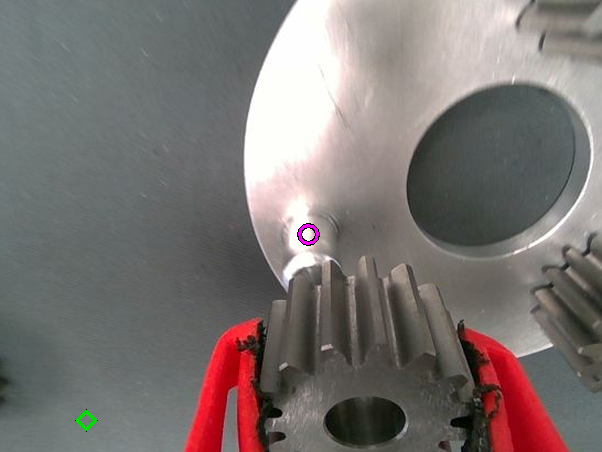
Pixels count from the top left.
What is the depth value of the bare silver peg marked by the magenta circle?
about 11.2 centimetres

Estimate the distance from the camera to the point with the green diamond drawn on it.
about 17.0 centimetres

